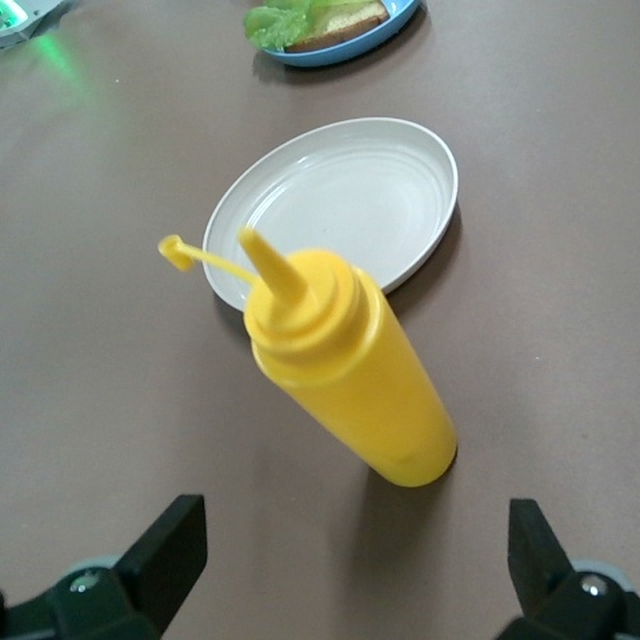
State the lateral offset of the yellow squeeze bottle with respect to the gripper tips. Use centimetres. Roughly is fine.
1 to the left
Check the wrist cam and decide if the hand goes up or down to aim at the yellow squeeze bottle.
up
